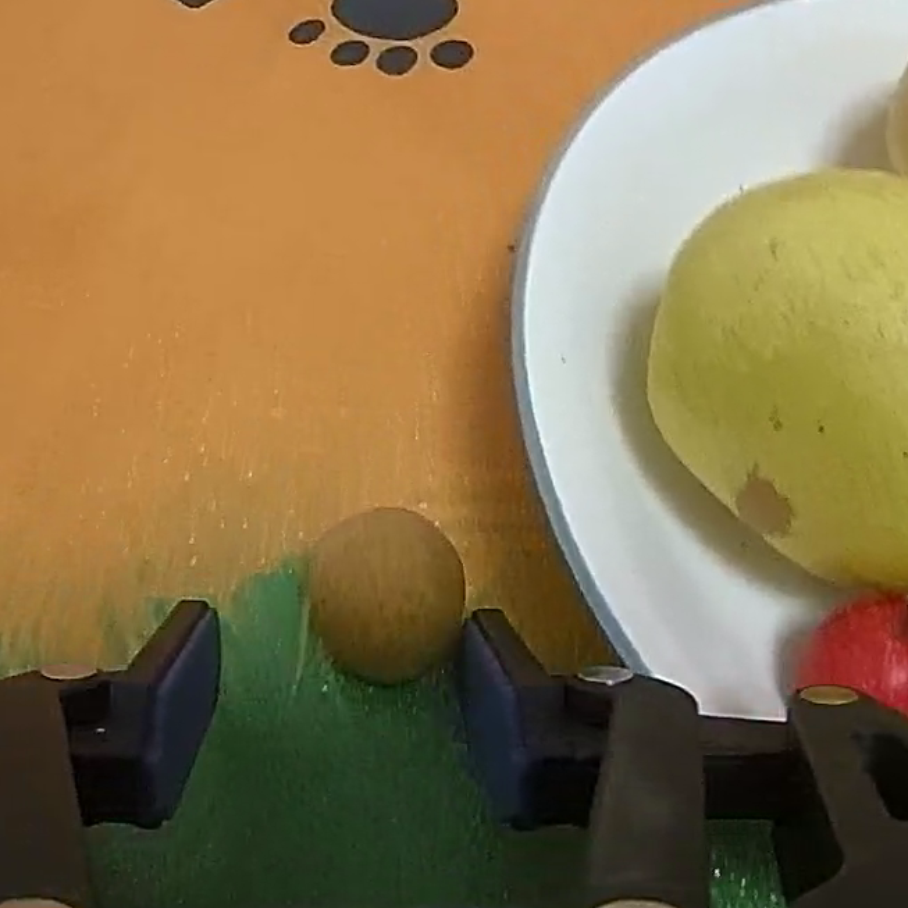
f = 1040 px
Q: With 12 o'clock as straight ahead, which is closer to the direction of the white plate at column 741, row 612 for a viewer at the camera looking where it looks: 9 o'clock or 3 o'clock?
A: 3 o'clock
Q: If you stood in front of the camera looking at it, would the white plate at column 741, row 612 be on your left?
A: yes
